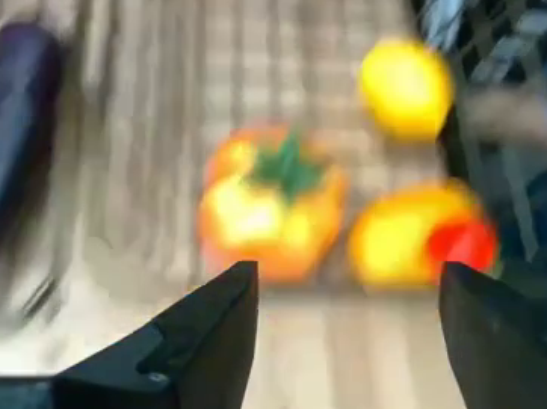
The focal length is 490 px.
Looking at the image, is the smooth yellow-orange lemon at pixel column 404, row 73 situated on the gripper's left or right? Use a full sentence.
Measured against the claw, the smooth yellow-orange lemon at pixel column 404, row 73 lies right.
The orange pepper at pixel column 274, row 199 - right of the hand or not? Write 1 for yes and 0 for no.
0
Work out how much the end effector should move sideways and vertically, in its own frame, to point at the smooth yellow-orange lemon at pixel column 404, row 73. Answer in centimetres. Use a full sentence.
To center the smooth yellow-orange lemon at pixel column 404, row 73 on the tool axis, the gripper moves 4.8 centimetres to the right and 2.7 centimetres up.
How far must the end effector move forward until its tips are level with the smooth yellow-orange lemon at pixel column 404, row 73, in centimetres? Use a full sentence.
Projected onto the approach axis, the distance from the fingertips to the smooth yellow-orange lemon at pixel column 404, row 73 comes to 20.7 centimetres.
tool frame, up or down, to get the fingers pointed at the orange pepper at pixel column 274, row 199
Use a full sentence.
To aim directly at the orange pepper at pixel column 274, row 199, the end effector must shift, in its own frame, down.
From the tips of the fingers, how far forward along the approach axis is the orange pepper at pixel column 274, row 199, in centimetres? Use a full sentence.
In the gripper's forward direction, the gap from the tips to the orange pepper at pixel column 274, row 199 measures 12.7 centimetres.
